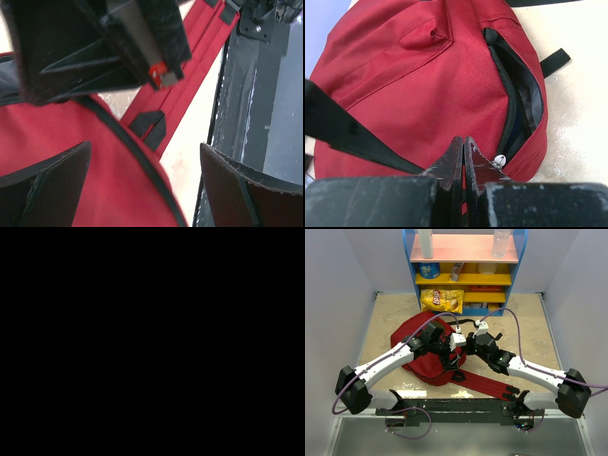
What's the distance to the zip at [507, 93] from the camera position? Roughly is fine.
0.20 m

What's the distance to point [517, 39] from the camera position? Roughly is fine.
0.23 m

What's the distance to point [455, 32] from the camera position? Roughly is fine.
0.22 m

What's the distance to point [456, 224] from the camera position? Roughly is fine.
0.06 m

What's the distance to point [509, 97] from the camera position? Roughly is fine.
0.20 m

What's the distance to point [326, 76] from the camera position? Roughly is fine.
0.29 m

